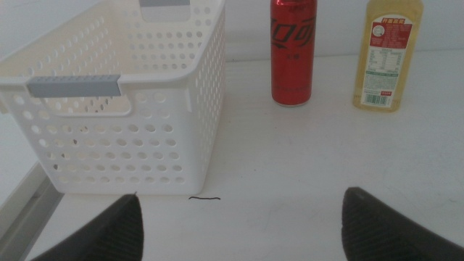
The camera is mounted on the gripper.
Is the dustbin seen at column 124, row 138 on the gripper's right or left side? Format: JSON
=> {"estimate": "left"}
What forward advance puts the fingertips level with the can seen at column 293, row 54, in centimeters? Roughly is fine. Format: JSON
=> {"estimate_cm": 31}
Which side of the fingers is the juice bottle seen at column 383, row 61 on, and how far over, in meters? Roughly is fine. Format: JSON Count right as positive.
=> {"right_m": 0.17}
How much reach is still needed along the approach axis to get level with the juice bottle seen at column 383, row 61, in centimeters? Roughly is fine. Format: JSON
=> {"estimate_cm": 29}
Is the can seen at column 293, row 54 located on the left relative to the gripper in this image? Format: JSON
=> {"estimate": false}
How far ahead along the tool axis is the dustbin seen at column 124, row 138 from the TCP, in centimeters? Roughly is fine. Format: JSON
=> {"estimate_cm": 17}
